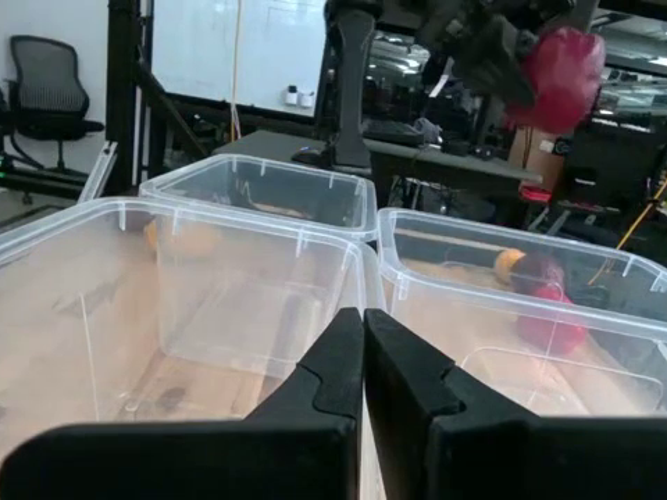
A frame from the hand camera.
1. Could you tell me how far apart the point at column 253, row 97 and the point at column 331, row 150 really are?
I'd say 2965 millimetres.
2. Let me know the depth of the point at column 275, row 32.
It's about 3275 millimetres away.
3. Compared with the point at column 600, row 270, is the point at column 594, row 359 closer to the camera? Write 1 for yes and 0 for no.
1
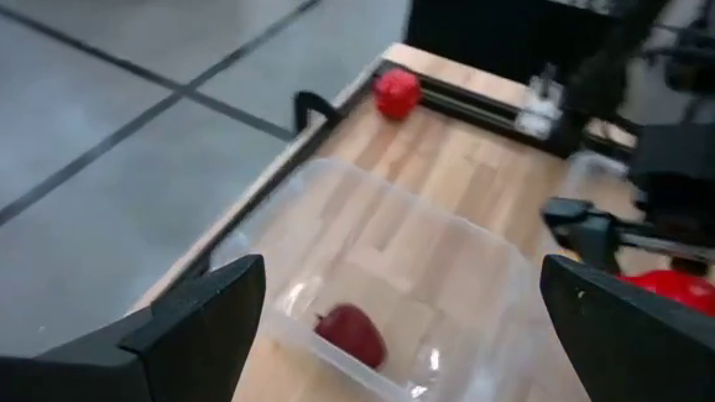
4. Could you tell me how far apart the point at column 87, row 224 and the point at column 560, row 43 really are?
I'd say 1949 millimetres.
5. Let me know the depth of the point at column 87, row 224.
It's about 1603 millimetres away.
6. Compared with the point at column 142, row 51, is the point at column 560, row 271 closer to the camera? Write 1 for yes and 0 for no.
1
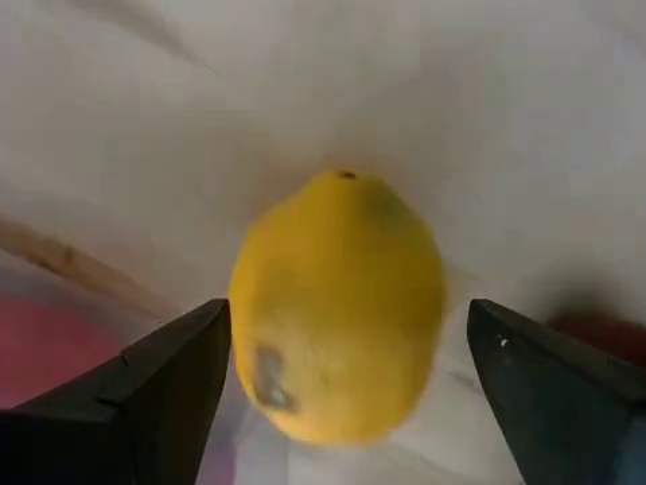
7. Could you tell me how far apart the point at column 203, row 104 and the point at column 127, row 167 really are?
I'd say 38 millimetres.
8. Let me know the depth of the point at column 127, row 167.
It's about 157 millimetres away.
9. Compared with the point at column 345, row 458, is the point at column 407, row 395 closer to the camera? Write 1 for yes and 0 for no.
1
